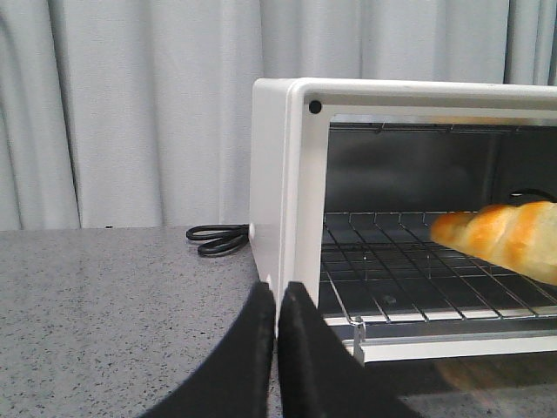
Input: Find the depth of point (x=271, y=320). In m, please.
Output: 0.090 m
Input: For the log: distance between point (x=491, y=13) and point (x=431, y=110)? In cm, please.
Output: 49.0 cm
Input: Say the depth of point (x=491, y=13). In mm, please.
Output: 645 mm
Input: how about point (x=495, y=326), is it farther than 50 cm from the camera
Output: no
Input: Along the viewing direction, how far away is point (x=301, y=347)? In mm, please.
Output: 80 mm
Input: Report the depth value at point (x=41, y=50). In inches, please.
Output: 20.5 in
